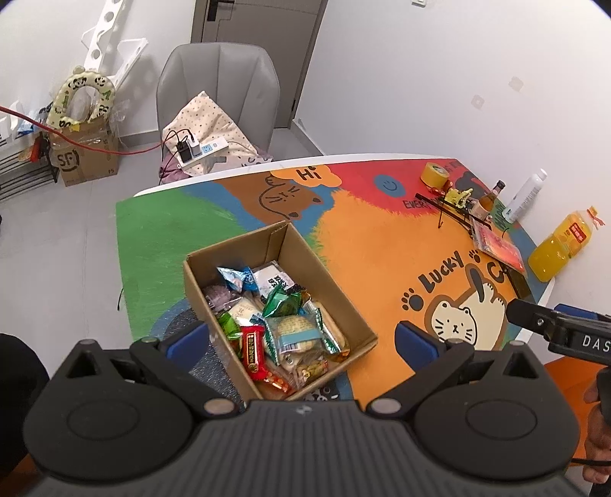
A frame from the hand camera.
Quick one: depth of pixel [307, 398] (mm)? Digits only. 351
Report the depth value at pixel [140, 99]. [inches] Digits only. 57.8
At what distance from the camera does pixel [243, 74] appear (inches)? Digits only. 36.5
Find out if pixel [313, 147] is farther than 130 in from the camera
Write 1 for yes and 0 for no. 0
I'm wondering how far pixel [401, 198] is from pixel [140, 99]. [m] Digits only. 1.789
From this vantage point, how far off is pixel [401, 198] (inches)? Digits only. 27.4
